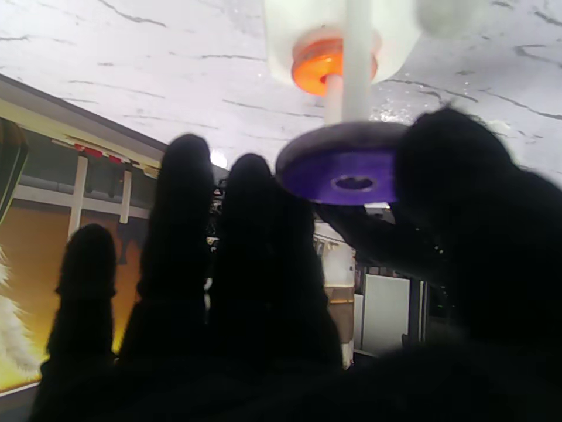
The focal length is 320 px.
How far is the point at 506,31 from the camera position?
0.760 ft

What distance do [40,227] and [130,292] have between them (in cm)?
26.8

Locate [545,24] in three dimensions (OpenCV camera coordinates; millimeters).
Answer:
(167, -118, 226)

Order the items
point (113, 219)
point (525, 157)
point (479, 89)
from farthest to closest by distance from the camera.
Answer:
point (113, 219)
point (525, 157)
point (479, 89)

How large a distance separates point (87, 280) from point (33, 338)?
0.627m

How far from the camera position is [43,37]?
22.0cm

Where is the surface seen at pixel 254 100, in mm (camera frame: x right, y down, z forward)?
(-28, -110, 318)

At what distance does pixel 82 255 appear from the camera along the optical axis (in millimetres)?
110

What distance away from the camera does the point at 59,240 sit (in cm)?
58.7

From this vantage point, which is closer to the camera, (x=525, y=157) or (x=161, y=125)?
(x=161, y=125)

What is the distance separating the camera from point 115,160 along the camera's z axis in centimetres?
70.4

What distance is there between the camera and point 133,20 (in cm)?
20.9

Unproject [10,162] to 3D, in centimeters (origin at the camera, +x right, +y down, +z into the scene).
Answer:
(-48.3, -8.7, 50.5)

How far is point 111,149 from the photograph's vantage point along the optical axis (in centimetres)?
69.1

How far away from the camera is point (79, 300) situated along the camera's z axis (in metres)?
0.105

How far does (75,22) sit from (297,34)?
6.32 inches

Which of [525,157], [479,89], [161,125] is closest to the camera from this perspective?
[479,89]

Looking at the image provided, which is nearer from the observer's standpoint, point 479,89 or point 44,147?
point 479,89

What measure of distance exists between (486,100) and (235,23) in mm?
243

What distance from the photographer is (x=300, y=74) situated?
0.199m

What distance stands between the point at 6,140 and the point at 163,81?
43.6 centimetres

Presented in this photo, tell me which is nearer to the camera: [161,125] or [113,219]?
[161,125]
